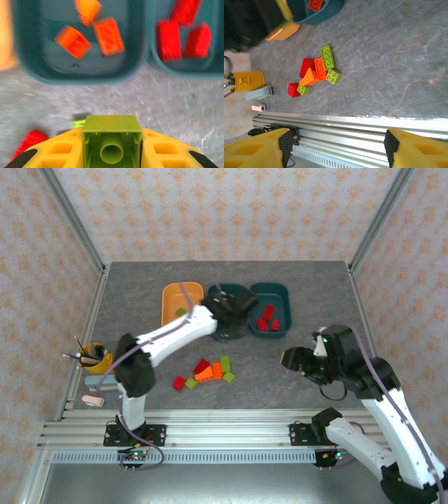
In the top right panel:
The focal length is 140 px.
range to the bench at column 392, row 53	287 mm
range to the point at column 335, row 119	399 mm
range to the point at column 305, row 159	507 mm
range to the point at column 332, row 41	376 mm
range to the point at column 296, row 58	478 mm
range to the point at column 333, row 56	379 mm
